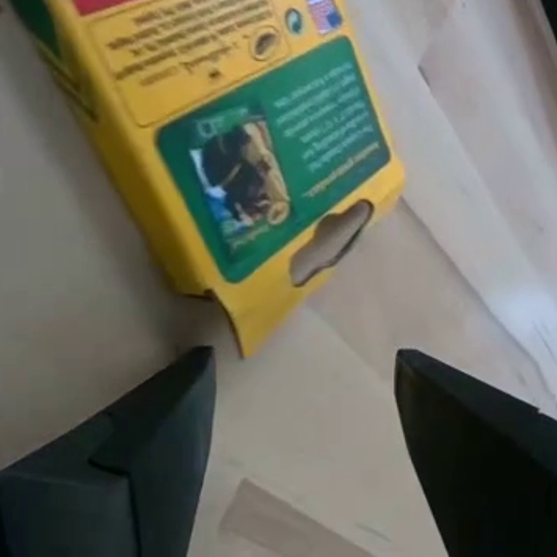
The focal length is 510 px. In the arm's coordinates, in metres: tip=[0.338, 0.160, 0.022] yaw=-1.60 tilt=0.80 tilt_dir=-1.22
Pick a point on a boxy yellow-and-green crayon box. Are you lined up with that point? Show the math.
Boxy yellow-and-green crayon box: pixel (214, 80)
Going straight down, the gripper lands at: (260, 357)
Offset right in the image ≈ -0.017 m
Offset up in the image ≈ 0.059 m
Image right, in the arm's axes = (cos(yaw), sin(yaw)) = (cos(-1.60), sin(-1.60)) = (-0.029, -1.000)
Image up, in the arm's axes = (-sin(yaw), cos(yaw)) = (1.000, -0.029)
Move = offset right · image right + offset up · image up = -0.017 · (-0.029, -1.000) + 0.059 · (1.000, -0.029) = (0.059, 0.015) m
Goal = tip + move = (0.338, 0.160) + (0.059, 0.015) = (0.397, 0.175) m
Distance to move = √(0.059² + 0.015²) = 0.061 m
Lined up (within 0.02 m)? 0.061 ≥ 0.02, so no
